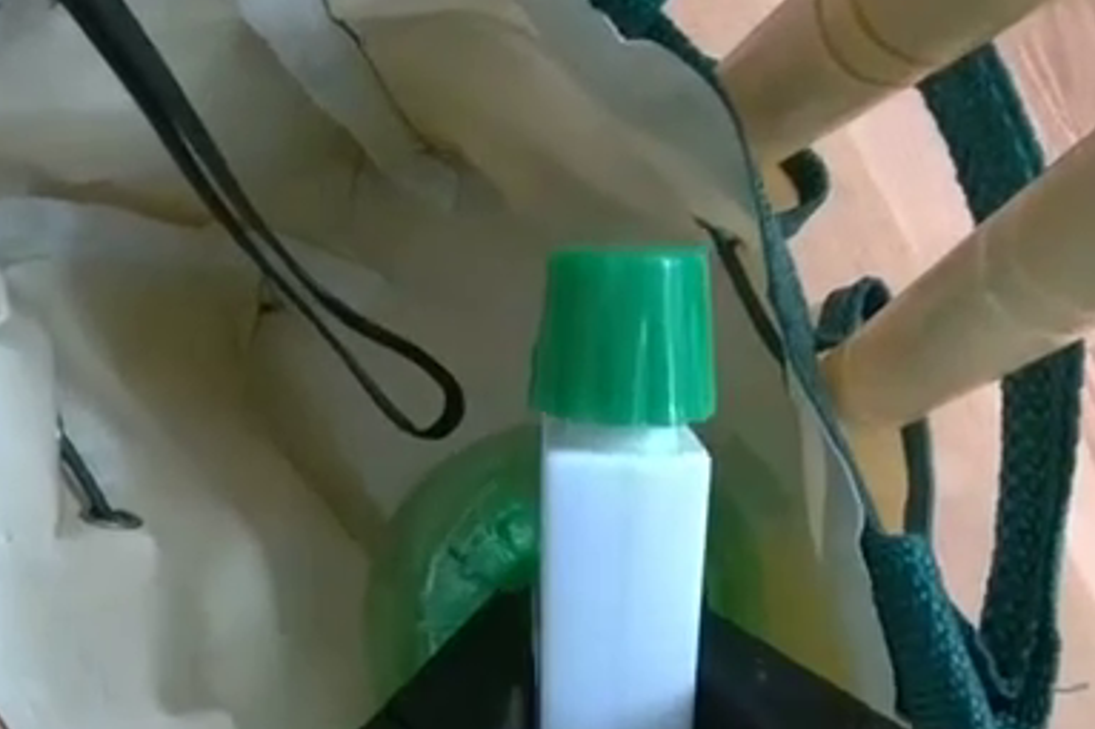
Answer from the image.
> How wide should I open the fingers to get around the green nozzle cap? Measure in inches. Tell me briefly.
Around 0.6 in across.
